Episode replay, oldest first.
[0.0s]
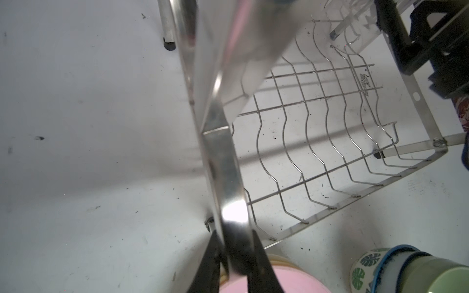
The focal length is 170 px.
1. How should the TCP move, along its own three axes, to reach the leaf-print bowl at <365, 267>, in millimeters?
164 millimeters right, 131 millimeters down and 54 millimeters forward
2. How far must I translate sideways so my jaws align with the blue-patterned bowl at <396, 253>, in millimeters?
193 millimeters right
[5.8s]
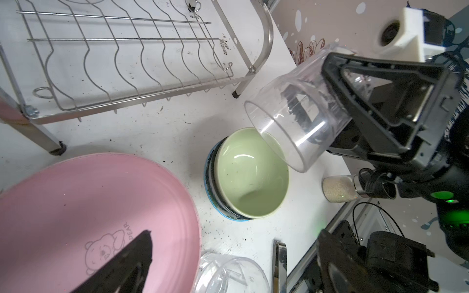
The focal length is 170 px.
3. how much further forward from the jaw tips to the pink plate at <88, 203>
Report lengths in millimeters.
about 79 millimeters
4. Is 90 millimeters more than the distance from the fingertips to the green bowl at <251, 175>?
no
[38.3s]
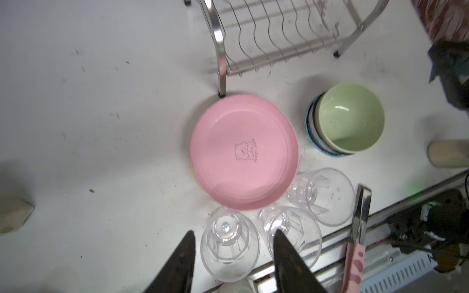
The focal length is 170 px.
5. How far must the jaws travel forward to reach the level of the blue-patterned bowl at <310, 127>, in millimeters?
about 219 millimeters
